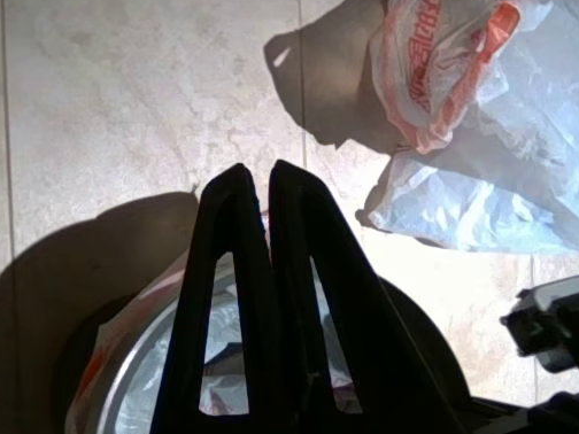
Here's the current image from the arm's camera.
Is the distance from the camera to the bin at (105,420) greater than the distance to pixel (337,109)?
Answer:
No
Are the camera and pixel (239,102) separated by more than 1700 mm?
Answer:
No
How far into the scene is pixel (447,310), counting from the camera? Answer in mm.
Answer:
901 mm
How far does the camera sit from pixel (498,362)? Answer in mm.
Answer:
933 mm
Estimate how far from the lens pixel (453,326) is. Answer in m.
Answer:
0.907 m
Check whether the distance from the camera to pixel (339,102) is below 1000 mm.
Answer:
Yes
